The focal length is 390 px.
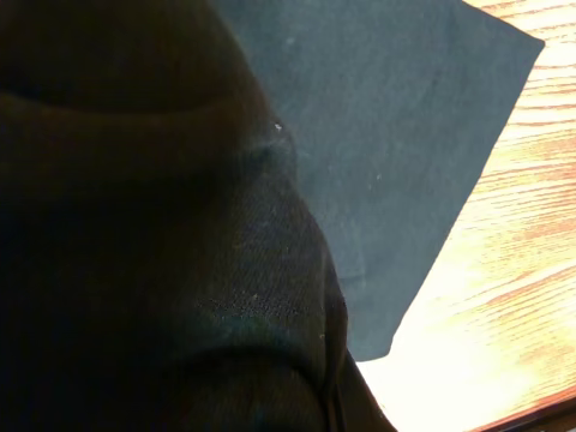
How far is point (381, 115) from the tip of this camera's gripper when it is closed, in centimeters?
13.1

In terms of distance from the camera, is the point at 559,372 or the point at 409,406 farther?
the point at 559,372

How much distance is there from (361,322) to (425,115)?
0.141 m

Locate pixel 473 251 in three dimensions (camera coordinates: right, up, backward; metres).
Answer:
(0.126, -0.024, -0.257)

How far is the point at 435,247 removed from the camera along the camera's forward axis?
247 mm

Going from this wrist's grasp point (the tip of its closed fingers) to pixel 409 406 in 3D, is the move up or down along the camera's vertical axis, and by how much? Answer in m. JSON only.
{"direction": "down", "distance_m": 0.129}

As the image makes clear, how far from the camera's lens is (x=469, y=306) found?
0.932ft

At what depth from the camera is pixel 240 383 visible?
6.7 cm

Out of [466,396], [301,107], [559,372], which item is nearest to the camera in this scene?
[301,107]

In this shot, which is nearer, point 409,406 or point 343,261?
point 343,261

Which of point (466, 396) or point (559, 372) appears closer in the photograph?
point (466, 396)

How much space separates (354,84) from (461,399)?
308mm

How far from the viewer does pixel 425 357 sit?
30.0cm

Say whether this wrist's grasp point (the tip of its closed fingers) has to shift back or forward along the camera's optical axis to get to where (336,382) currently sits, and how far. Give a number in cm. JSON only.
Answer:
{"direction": "back", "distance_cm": 2.6}

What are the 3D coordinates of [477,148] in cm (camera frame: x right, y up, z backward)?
(10.9, 3.9, -21.8)

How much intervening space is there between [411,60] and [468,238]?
0.420 feet

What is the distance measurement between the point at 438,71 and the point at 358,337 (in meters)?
0.177

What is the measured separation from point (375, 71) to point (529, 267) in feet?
0.673

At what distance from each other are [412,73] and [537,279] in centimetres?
20.6

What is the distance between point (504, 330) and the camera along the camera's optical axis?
31.0 centimetres

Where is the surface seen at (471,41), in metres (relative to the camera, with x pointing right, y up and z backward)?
(0.091, 0.087, -0.187)

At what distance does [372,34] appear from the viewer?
6.59 inches

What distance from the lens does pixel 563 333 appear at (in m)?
0.335

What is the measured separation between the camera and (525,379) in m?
0.356

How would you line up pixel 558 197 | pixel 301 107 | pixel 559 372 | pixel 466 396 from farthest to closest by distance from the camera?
1. pixel 559 372
2. pixel 466 396
3. pixel 558 197
4. pixel 301 107

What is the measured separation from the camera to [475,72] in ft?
0.643

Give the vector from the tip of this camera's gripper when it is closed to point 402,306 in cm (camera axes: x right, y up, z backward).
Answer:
(7.5, -2.9, -17.0)
